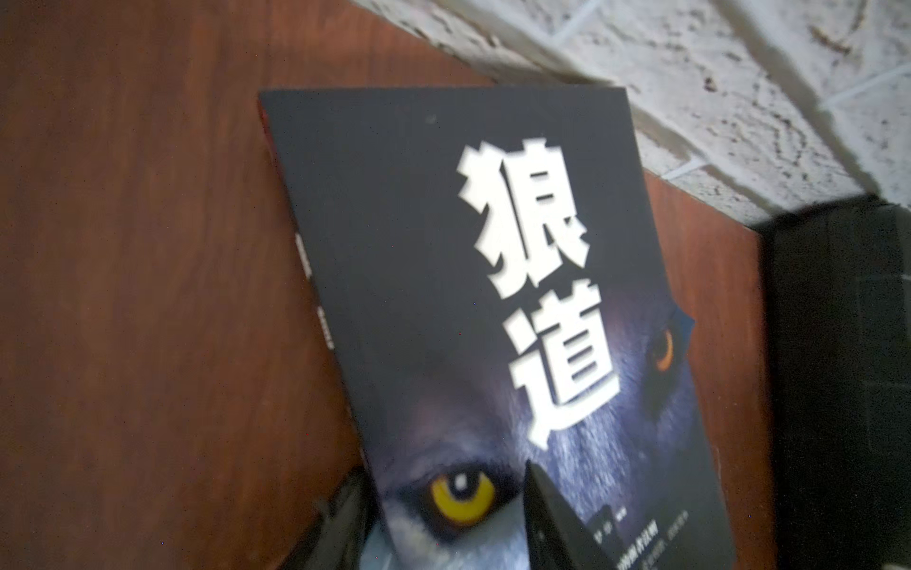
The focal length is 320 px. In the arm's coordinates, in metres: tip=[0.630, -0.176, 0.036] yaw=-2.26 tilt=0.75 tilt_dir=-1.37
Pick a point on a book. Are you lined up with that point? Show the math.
Book: at (507, 327)
Spot straight below the gripper: (450, 472)
Gap right in the image ≈ 0.017 m
Gap up in the image ≈ 0.040 m
Image right, in the arm's axes = (cos(yaw), sin(yaw)) = (cos(-2.26), sin(-2.26)) = (-0.636, -0.772)
Image up, in the arm's axes = (-sin(yaw), cos(yaw)) = (0.772, -0.636)
Move = gap right · image right + gap up · image up = 0.017 · (-0.636, -0.772) + 0.040 · (0.772, -0.636) = (0.020, -0.039) m
Goal = tip + move = (0.630, -0.176) + (0.020, -0.039) = (0.650, -0.215) m
Length of the move = √(0.020² + (-0.039)²) = 0.044 m
Lined up (within 0.02 m)? 0.044 ≥ 0.02, so no
